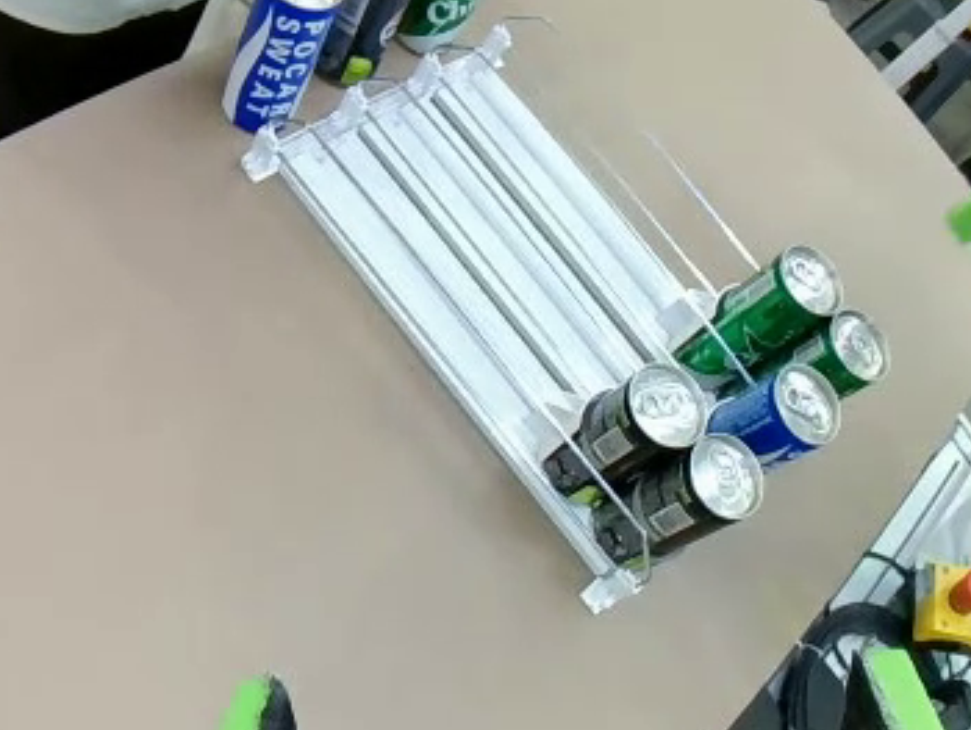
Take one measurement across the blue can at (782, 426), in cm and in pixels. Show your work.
Physical size: about 5.2 cm
Opposite edges: (756, 383), (800, 456)
Apparent size = sqrt((800 - 756)^2 + (456 - 383)^2) = 85 px
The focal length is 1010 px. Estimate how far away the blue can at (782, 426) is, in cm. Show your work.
Distance = focal length * physical size / apparent size = 1010 * 5.2 / 85 = 61.8 cm
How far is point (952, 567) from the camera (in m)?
0.904
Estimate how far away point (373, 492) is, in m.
0.604
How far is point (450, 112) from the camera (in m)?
0.729
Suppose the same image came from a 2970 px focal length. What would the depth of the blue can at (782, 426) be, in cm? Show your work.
Distance = focal length * physical size / apparent size = 2970 * 5.2 / 85 = 181.7 cm
